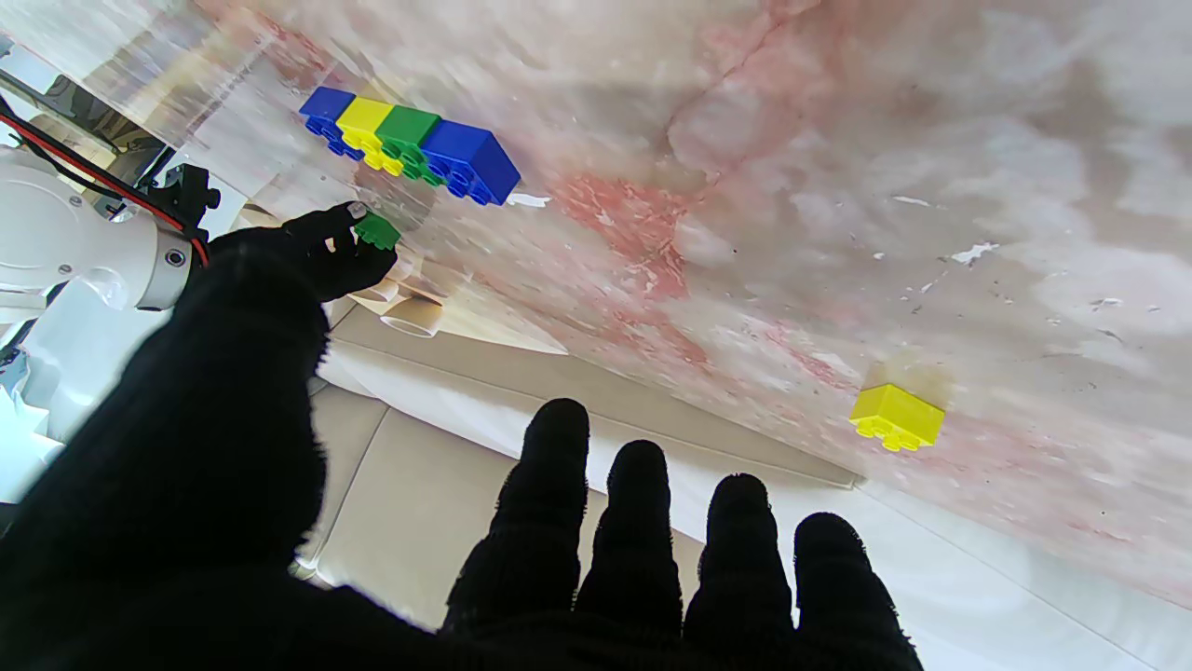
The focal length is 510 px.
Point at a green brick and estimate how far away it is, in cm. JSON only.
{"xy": [407, 124], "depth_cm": 23.7}
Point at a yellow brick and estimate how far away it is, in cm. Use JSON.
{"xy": [896, 417], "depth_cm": 25.7}
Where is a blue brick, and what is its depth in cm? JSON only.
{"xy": [469, 161], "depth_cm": 22.1}
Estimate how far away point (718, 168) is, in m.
0.173
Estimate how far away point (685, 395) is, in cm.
49.8
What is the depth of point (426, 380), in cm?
71.1
